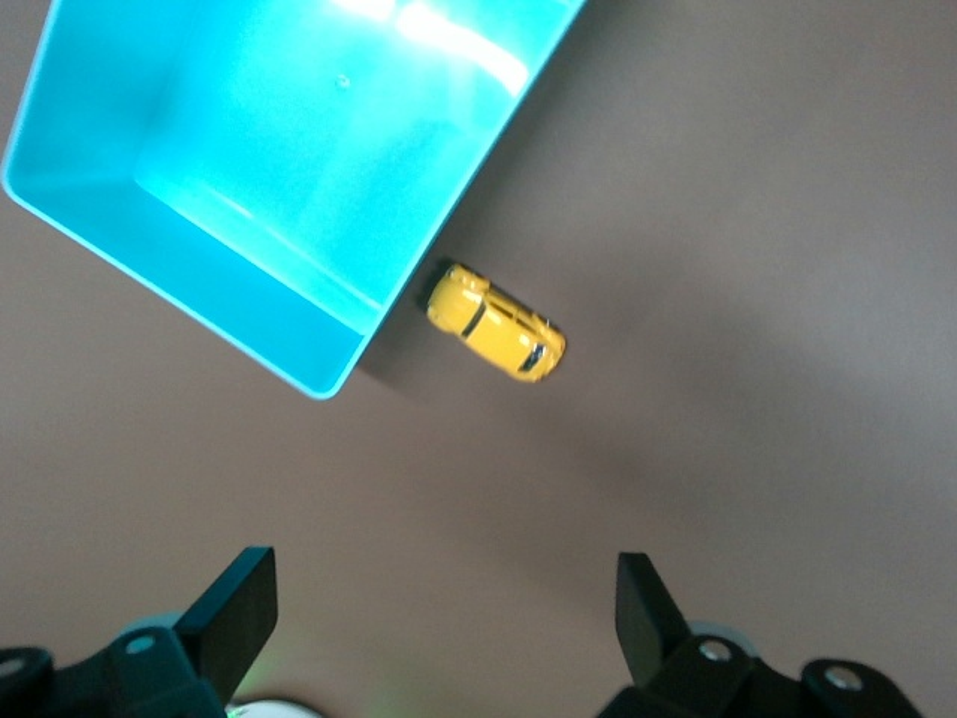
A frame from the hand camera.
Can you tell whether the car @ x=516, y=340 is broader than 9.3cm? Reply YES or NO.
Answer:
NO.
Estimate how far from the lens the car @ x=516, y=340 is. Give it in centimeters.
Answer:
Depth: 41.4cm.
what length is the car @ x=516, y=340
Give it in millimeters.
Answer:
It measures roughly 107mm.
